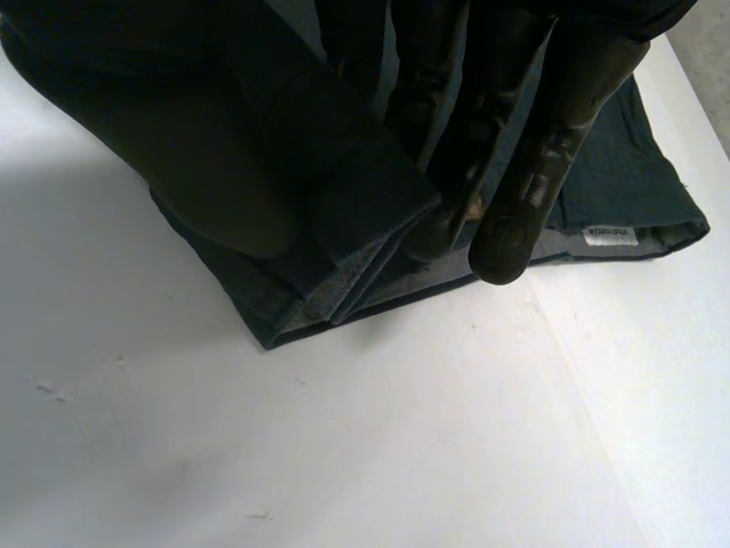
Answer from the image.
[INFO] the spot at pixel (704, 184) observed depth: 514 mm.
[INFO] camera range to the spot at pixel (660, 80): 538 mm.
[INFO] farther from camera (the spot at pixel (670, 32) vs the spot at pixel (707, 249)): The spot at pixel (670, 32).
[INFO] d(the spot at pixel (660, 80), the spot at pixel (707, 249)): 224 mm.
